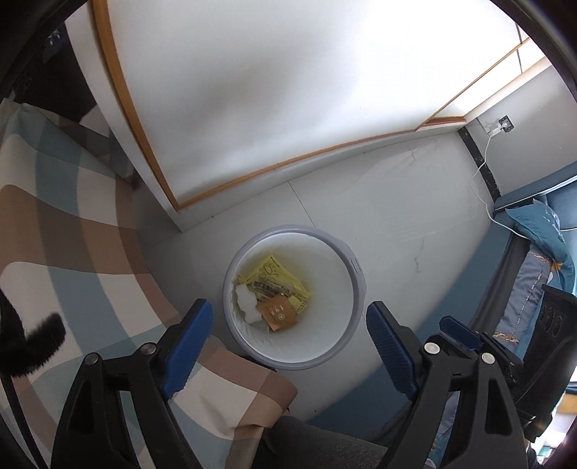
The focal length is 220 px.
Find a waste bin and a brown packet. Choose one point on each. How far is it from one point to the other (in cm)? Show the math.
Waste bin: pixel (355, 288), depth ≈ 32.0 cm
Brown packet: pixel (277, 316), depth ≈ 44.5 cm
Gap in the image plane ≈ 14.7 cm
Depth gap = 44.5 − 32.0 = 12.5 cm
Straight-line distance = √(gap in the image plane² + depth gap²) = √(14.7² + 12.5²) = 19.3 cm
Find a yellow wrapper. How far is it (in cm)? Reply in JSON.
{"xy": [277, 277], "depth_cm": 45.4}
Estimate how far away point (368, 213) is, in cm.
61.9
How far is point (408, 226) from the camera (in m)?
0.652
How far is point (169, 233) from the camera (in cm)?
47.9
